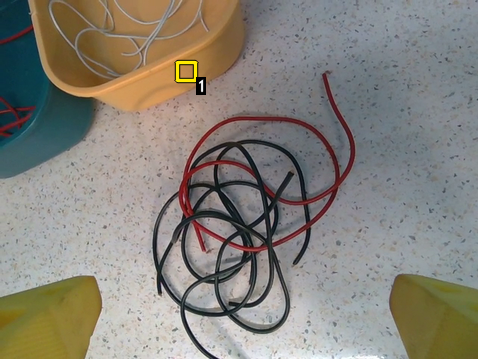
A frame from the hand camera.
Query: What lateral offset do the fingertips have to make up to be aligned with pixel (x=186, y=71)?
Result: 4.3 centimeters to the left, roughly.
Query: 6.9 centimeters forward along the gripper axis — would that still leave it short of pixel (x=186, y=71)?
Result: Yes.
